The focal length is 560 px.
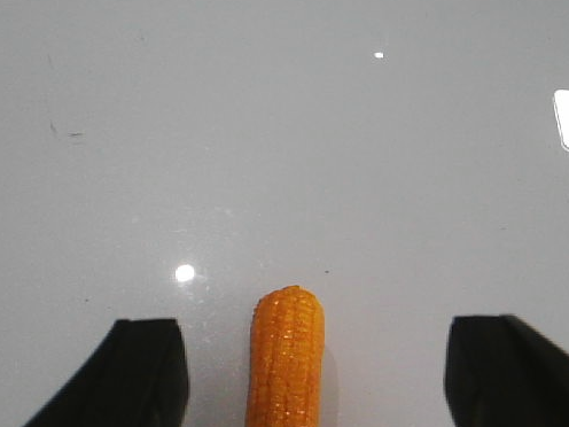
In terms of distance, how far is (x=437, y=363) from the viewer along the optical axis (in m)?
0.356

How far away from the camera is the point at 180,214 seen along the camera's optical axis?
1.401ft

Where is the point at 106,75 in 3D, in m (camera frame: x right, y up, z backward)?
(-0.162, 0.126, -0.522)

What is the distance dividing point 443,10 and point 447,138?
0.184m

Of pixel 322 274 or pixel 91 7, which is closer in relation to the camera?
pixel 322 274

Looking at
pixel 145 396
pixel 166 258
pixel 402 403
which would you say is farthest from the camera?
pixel 166 258

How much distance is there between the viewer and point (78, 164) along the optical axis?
0.457m

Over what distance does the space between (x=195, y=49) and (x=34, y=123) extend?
16.0cm

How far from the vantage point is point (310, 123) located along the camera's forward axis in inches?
19.05

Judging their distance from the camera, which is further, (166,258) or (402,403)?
(166,258)

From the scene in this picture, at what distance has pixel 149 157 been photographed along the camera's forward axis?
461mm

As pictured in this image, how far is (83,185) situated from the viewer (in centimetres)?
44.4

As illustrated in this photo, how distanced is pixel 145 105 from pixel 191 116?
4.4cm

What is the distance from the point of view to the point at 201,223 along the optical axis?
422mm

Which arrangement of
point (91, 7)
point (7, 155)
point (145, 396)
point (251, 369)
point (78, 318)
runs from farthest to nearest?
point (91, 7)
point (7, 155)
point (78, 318)
point (251, 369)
point (145, 396)

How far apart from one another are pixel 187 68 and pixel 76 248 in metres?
0.207

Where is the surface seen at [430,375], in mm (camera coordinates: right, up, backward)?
(91, -101, -351)

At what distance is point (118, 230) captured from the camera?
41.9 centimetres

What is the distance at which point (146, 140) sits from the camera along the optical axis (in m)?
0.473

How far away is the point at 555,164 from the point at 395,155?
0.424ft

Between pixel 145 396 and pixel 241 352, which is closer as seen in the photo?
pixel 145 396

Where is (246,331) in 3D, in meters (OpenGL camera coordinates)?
(-0.025, -0.077, -0.371)

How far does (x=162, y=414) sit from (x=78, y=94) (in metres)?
0.460
